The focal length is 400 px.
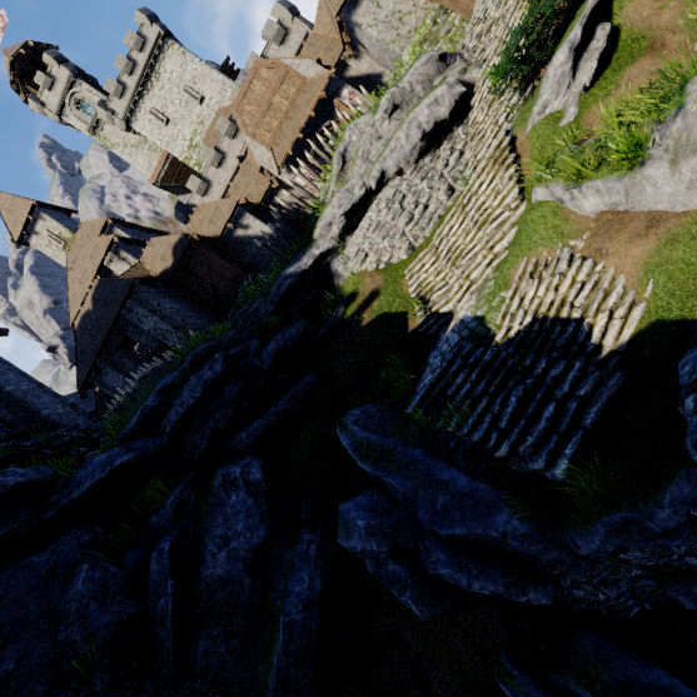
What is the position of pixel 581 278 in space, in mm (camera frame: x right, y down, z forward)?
(4709, -1396, 8021)

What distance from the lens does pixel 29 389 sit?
48.0 ft

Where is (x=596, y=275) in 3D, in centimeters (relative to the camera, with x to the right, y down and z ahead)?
(485, -140, 776)

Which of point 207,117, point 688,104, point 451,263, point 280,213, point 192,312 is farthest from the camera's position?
point 207,117

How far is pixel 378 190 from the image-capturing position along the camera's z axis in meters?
16.7

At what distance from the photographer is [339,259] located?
1693 centimetres

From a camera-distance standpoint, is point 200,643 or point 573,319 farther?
point 200,643

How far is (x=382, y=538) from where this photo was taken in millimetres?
7301

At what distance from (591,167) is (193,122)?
47.8 metres

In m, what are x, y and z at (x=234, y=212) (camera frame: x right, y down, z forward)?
(-7.04, -8.42, 25.68)

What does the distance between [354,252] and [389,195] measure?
2.59 meters

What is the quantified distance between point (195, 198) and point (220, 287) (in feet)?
72.7

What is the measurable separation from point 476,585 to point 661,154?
8.17 m

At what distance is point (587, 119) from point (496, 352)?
5705mm

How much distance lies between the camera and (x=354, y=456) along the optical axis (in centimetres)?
914

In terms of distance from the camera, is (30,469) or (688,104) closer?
(688,104)

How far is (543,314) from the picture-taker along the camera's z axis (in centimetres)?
849

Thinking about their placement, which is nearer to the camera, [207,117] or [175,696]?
[175,696]

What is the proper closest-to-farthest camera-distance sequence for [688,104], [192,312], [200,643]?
[688,104]
[200,643]
[192,312]

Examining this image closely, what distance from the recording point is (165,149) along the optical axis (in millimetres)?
46345

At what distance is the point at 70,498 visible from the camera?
10120mm

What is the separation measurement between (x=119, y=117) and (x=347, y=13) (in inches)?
1340

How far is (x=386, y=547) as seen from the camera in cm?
723
